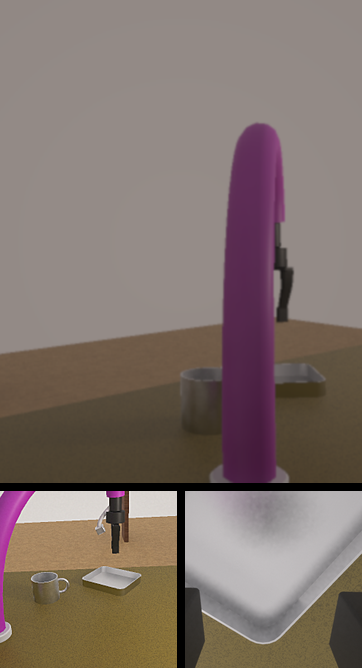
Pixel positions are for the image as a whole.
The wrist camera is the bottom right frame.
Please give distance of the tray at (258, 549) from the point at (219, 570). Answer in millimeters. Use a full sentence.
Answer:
The tray at (258, 549) and the point at (219, 570) sit about 43 mm from each other.
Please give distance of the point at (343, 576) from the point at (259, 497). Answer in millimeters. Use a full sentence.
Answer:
The point at (343, 576) and the point at (259, 497) sit about 108 mm from each other.
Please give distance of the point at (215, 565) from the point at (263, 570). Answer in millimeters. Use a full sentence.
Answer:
The point at (215, 565) and the point at (263, 570) sit about 47 mm from each other.
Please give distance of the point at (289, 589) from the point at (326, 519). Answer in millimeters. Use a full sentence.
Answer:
The point at (289, 589) and the point at (326, 519) sit about 73 mm from each other.
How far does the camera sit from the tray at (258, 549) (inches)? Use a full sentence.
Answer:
The tray at (258, 549) is at a depth of 7.7 in.
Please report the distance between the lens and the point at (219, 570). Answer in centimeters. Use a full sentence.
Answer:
The point at (219, 570) lies at roughly 20.4 cm from the camera.
